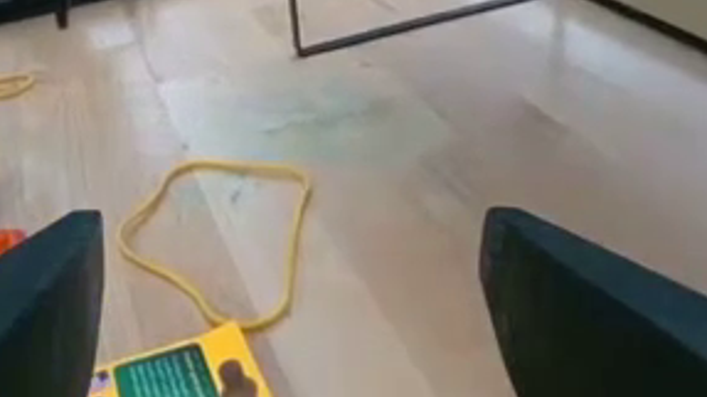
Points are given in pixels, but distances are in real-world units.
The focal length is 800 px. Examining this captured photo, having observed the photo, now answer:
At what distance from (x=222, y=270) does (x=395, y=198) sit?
9.3 cm

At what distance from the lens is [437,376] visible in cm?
30.8

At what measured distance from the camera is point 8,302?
0.243 feet

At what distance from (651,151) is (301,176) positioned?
0.171 metres

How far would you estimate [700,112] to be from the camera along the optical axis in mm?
447

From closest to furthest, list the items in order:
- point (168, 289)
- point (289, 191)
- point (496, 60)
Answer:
point (168, 289), point (289, 191), point (496, 60)

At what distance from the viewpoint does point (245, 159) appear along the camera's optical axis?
443 mm

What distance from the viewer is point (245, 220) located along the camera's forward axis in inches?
15.50

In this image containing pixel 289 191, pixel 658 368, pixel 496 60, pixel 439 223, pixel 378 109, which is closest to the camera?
pixel 658 368

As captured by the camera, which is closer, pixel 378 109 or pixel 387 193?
pixel 387 193

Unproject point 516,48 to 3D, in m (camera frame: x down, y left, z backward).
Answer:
(-0.097, -0.102, -0.531)

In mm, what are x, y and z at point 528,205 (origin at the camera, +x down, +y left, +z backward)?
(2, -78, -389)

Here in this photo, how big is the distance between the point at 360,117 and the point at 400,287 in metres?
0.150

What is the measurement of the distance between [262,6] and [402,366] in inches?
15.69

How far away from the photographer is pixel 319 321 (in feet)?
1.096

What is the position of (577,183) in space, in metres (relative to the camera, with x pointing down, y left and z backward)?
(-0.008, -0.103, -0.402)

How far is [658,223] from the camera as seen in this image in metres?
0.373

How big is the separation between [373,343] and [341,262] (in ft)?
0.170

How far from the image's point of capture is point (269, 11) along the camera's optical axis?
24.71 inches

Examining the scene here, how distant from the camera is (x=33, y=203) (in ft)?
1.373

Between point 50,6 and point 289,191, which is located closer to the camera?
point 289,191

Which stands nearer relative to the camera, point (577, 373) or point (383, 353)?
point (577, 373)

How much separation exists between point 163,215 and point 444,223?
138 mm
